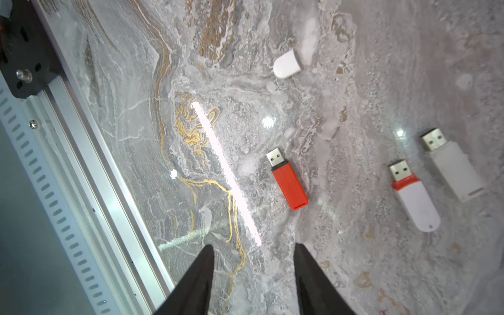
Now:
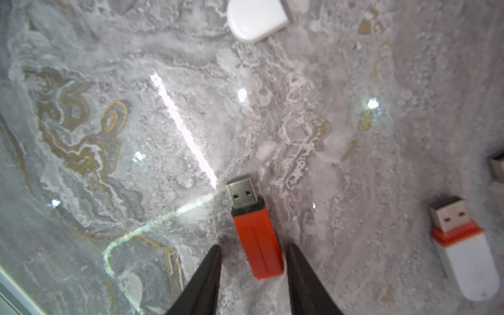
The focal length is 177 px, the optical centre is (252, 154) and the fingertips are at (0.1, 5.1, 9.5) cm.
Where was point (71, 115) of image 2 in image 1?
[192, 114]
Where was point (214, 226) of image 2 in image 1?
[258, 177]
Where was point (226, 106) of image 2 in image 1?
[270, 109]
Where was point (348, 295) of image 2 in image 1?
[342, 230]
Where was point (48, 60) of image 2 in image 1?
[187, 88]
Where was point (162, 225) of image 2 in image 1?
[229, 176]
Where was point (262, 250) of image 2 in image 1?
[292, 188]
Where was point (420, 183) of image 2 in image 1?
[380, 152]
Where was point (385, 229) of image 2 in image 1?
[362, 182]
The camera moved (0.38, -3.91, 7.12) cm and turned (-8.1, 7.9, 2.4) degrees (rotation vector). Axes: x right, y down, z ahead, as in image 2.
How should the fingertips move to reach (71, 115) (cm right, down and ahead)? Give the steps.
Same point in image 1: (192, 114)
Lens distortion: small
Corrected for the turn = (192, 114) rotated by (8.1, -7.9, -2.4) degrees = (157, 87)
Disparity in x = 157 - 71 = 86 px
Pixels from centre = 157 - 252 = -95 px
Depth = (focal length * move right - pixels from centre * move ahead) / disparity = (177 * 0.38 - (-95) * 7.12) / 86 = (67.26 - (-676.4)) / 86 = 743.66 / 86 = 8.6 cm
Right of the camera = (x - centre x) * depth / focal length = (71 - 252) * 8.6 / 177 = -8.8 cm
Down from the camera = (y - centre y) * depth / focal length = (115 - 154) * 8.6 / 177 = -1.9 cm
Offset = (right, down, depth) - fingertips = (-8.8, -1.9, 8.6) - (0.1, 5.1, 9.5) = (-8.9, -7.0, -0.9) cm
Between the fingers? no
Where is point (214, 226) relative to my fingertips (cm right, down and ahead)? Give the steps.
Same point in image 1: (258, 177)
Lens distortion: small
Corrected for the turn = (258, 177) rotated by (8.1, -7.9, -2.4) degrees = (234, 152)
Disparity in y = 152 - 226 = -74 px
Pixels from centre = 152 - 154 = -2 px
Depth = (focal length * move down - pixels from centre * move ahead) / disparity = (177 * (-3.91) - (-2) * 7.12) / (-74) = (-692.07 - (-14.24)) / (-74) = -677.83 / (-74) = 9.2 cm
Right of the camera ~ -1.9 cm
Down from the camera ~ 3.5 cm
Offset = (right, down, depth) - fingertips = (-1.9, 3.5, 9.2) - (0.1, 5.1, 9.5) = (-2.0, -1.6, -0.3) cm
Between the fingers? maybe
